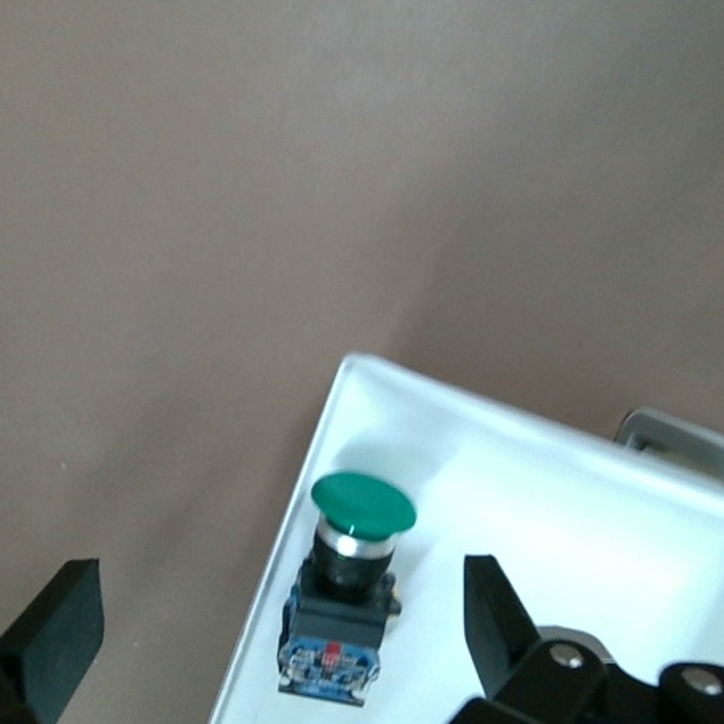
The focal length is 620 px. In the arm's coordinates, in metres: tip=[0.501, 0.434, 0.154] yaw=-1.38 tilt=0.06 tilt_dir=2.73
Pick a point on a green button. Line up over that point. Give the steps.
Green button: at (359, 504)
Going straight down, the gripper lands at: (309, 409)
Offset right in the image ≈ 0.022 m
Offset up in the image ≈ -0.005 m
Image right, in the arm's axes = (cos(yaw), sin(yaw)) = (cos(-1.38), sin(-1.38)) = (0.190, -0.982)
Image up, in the arm's axes = (-sin(yaw), cos(yaw)) = (0.982, 0.190)
Move = offset right · image right + offset up · image up = 0.022 · (0.190, -0.982) + (-0.005) · (0.982, 0.190) = (-0.001, -0.023) m
Target = tip + move = (0.501, 0.434) + (-0.001, -0.023) = (0.500, 0.411) m
Distance to move = √((-0.001)² + (-0.023)²) = 0.023 m
Lined up before moving (within 0.02 m)? 0.023 ≥ 0.02, so no
